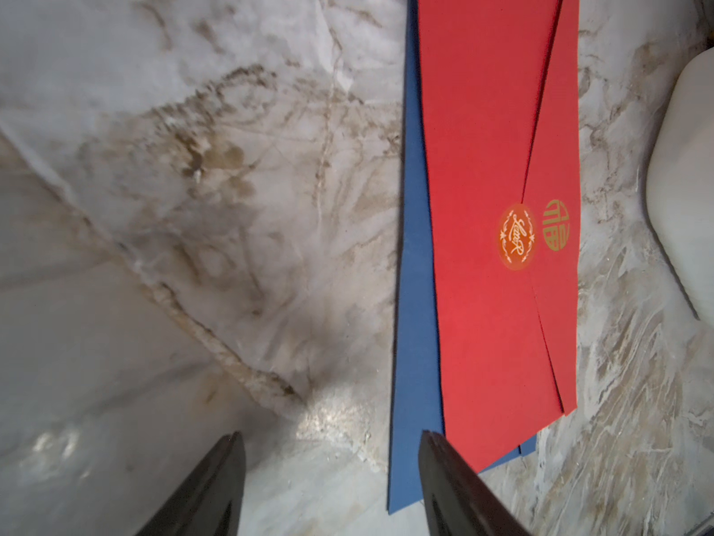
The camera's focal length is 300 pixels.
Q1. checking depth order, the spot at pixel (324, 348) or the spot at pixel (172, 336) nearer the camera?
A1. spot at pixel (172, 336)

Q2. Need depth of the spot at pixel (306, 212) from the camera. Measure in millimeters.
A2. 105

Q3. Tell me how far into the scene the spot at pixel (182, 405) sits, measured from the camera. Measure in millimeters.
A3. 86

